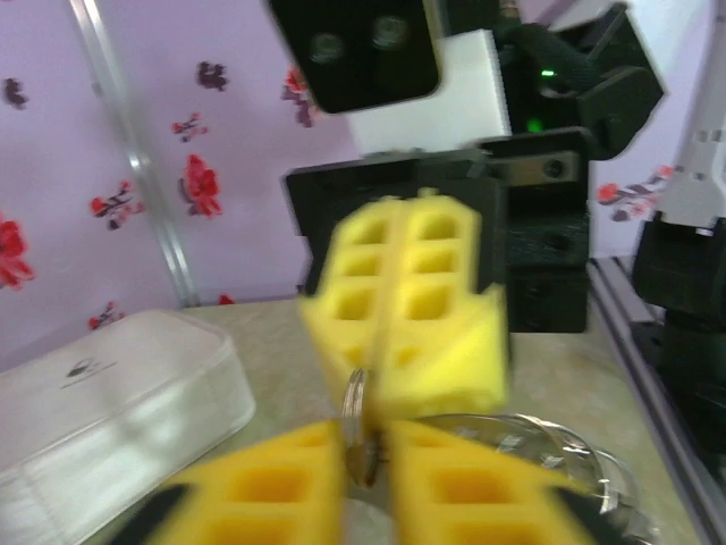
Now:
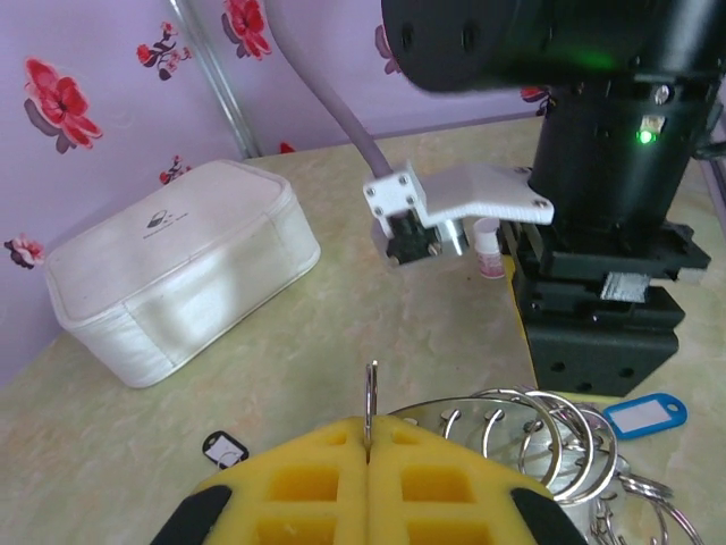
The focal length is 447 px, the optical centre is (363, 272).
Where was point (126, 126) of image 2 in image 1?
[63, 270]
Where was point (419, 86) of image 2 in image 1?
moved
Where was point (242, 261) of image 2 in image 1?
[170, 417]
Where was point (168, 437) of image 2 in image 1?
out of view
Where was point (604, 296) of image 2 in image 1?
moved
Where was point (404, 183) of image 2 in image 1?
moved
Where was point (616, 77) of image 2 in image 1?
moved
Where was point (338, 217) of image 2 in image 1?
[275, 371]
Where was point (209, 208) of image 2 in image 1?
[141, 358]
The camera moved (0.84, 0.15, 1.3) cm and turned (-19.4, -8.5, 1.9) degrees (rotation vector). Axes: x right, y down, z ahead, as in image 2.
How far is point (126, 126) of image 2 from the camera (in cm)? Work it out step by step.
Same point in image 1: (63, 270)
Lens distortion: small
Without the rotation = (63, 270) rotated by (19.4, 8.5, -1.9) degrees = (136, 128)
Disparity in x = 136 - 126 = 10 px
Pixels from centre = 136 - 363 = -227 px
Depth = (focal length · move right - pixels from centre · move ahead) / disparity = (447 · 0.84 - (-227) · 1.3) / 10 = (375.48 - (-295.1)) / 10 = 670.58 / 10 = 67.1 cm
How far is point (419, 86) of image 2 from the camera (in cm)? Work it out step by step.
Same point in image 1: it moved, so can't triangulate
Depth ≈ 13.5 cm
